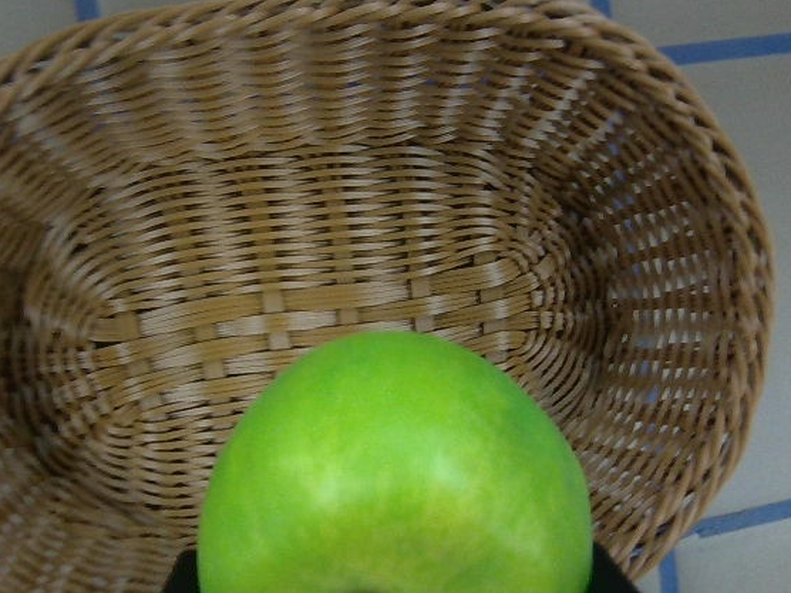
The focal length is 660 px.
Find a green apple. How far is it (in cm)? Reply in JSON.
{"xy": [391, 509], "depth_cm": 12.0}
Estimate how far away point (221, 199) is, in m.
0.286
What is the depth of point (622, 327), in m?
0.307
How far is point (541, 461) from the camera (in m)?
0.130
